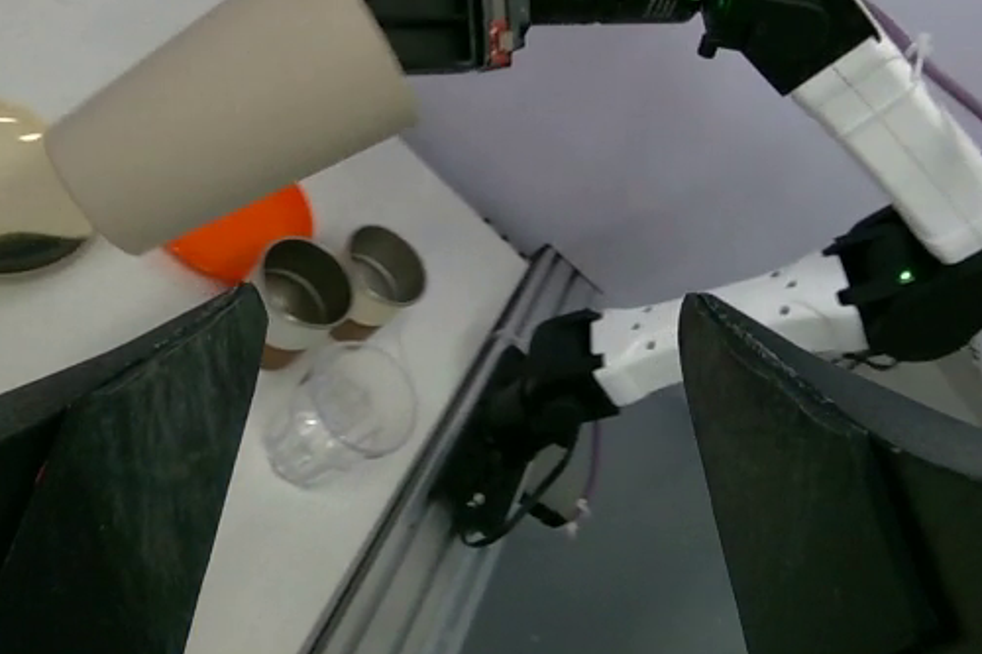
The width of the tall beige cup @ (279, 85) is 70 millimetres.
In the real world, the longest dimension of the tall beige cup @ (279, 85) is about 137 millimetres.
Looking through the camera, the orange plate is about 623 millimetres away.
